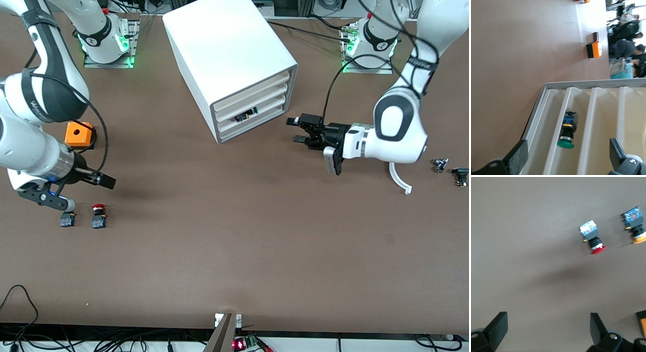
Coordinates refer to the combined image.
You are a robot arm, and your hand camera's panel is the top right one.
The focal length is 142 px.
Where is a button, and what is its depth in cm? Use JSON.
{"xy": [567, 130], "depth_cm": 31.4}
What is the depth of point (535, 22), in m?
0.375
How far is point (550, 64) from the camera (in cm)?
44.9
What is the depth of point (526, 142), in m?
0.148
